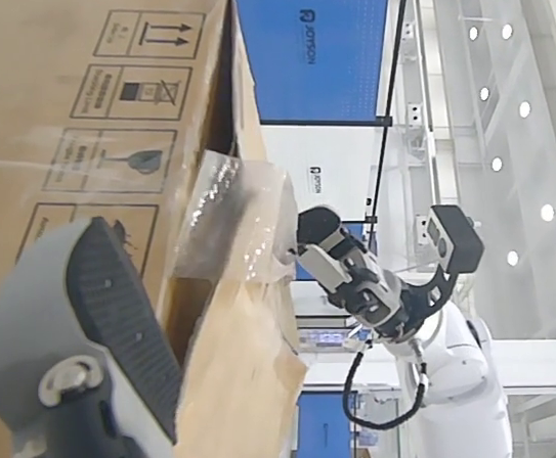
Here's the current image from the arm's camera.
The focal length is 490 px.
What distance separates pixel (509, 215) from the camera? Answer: 619.1 cm
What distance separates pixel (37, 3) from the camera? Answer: 25.9 cm
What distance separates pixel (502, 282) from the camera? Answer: 614.0 cm
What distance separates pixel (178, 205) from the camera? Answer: 19.6 cm
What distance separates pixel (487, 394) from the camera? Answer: 50.9 cm
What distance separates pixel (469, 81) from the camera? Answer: 719.3 cm
